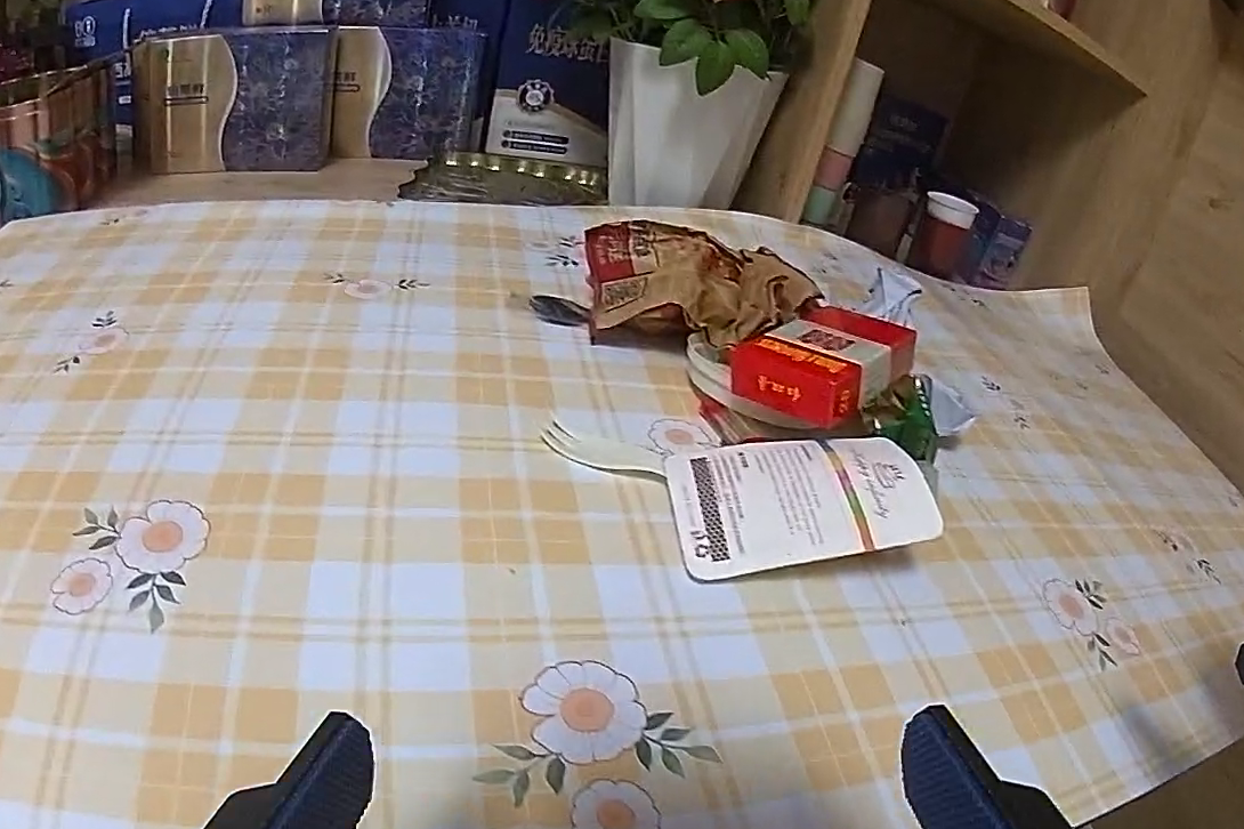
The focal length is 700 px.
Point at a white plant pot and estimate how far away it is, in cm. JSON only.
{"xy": [684, 147], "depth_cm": 59.8}
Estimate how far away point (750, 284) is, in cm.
36.8
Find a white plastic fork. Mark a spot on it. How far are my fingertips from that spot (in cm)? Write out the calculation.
Where the fingertips would meet: pixel (630, 701), depth ≈ 13.1 cm
White plastic fork: pixel (595, 452), depth ≈ 31.9 cm
Ahead = object depth − fingertip depth = 31.9 − 13.1 = 18.8 cm
Right of the fingertips ≈ -1.6 cm
Down from the fingertips ≈ -6.4 cm
Distance = √(ahead² + right² + down²) = √(18.8² + (-1.6)² + (-6.4)²) = 19.9 cm
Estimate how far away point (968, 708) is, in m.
0.255
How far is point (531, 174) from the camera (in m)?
0.744
